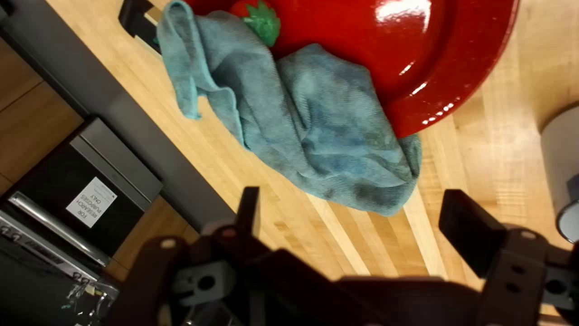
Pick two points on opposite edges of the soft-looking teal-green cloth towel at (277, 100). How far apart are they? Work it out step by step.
Real span ≈ 27.9 cm
Edge pixels: (160, 43), (419, 170)
Apparent span = √((419 − 160)² + (170 − 43)²) = 288 px
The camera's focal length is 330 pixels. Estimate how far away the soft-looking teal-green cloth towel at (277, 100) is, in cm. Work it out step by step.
Distance from the camera = focal length × real span ÷ apparent span = 330 × 27.9 ÷ 288 = 32.0 cm
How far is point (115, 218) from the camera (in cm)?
238.2
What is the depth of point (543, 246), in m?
0.11
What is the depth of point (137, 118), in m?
2.12
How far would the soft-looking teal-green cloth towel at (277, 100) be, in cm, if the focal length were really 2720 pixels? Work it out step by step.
Distance from the camera = focal length × real span ÷ apparent span = 2720 × 27.9 ÷ 288 = 263.5 cm
